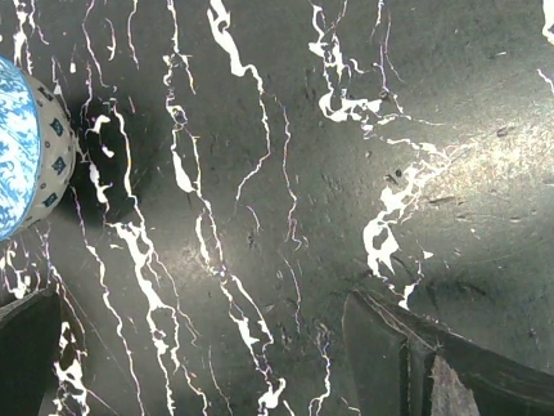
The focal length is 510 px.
Operator: Camera-to-pixel (476, 62) range? A rough figure will do. Spell it out.
Robot: two hundred thirty millimetres
Operator: Camera-to-pixel (219, 278) range? A rough figure will do. Spell it out.
Robot: two hundred ninety-one millimetres
Operator: Camera-to-pixel (192, 380) range? A rough figure will do. Spell it out.
Robot: three hundred one millimetres
Operator: Camera-to-pixel (541, 300) range? A rough figure will do. Spell it out.
Robot: two hundred eighteen millimetres
